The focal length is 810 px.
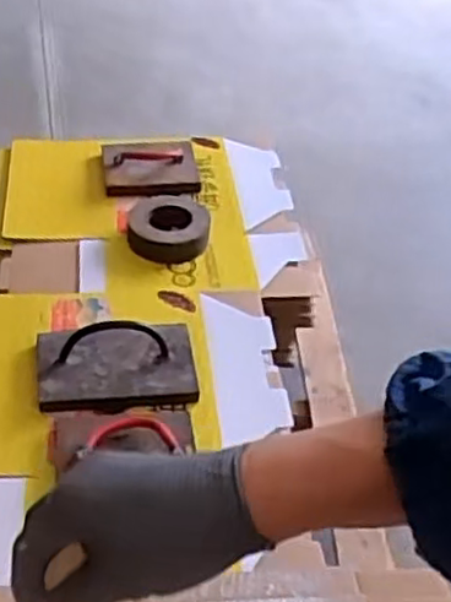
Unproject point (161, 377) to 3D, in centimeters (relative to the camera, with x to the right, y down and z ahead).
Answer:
(-10.0, 11.7, 123.8)

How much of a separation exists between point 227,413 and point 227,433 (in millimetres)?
38

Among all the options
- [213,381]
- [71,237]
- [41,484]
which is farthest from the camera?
[71,237]

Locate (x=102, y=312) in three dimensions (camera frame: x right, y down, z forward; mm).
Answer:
(-208, 18, 1355)

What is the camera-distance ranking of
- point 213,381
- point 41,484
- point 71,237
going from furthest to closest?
point 71,237, point 213,381, point 41,484

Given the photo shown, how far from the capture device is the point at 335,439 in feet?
1.172

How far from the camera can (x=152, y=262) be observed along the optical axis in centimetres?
155.9

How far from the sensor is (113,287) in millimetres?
1417

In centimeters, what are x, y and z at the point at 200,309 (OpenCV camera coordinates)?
(-4.5, 1.5, 138.8)

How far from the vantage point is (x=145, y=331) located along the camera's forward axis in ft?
4.100

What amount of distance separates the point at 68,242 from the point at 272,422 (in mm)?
625

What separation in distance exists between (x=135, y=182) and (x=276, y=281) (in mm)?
410

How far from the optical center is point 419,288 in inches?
90.46

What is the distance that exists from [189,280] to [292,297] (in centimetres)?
19.4

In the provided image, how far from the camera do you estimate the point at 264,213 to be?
5.646ft

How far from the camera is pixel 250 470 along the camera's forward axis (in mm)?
351

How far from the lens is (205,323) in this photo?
1.370m

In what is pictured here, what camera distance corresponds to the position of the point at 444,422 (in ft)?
1.105

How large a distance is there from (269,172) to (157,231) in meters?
0.424

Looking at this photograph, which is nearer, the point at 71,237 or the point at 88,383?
the point at 88,383

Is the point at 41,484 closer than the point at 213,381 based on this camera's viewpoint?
Yes

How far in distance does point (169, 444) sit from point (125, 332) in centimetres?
22.6
